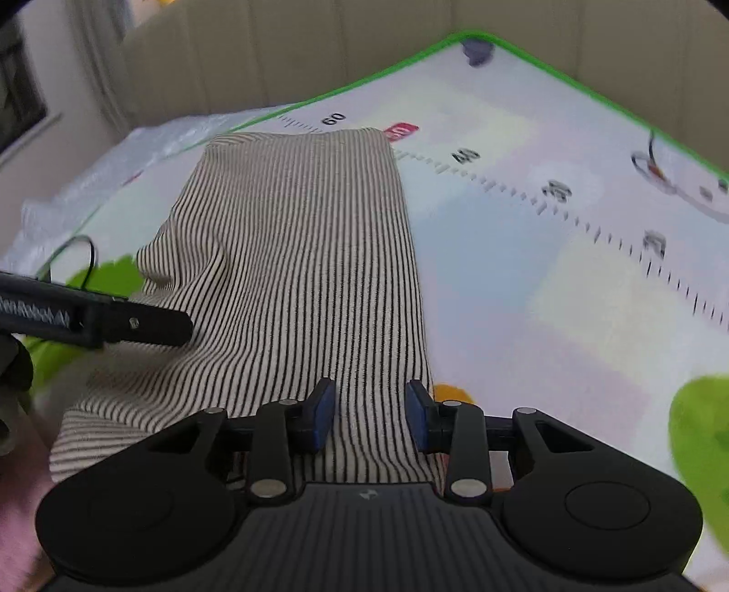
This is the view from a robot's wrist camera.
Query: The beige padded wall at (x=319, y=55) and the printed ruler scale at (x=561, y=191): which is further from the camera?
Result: beige padded wall
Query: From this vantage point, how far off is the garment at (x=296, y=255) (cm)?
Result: 19.2
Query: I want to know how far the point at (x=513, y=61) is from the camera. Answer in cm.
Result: 33.7
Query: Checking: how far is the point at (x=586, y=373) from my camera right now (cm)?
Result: 14.9
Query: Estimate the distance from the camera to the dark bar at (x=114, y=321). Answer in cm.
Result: 12.5
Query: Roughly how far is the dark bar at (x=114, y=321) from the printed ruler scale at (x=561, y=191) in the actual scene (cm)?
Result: 32.9
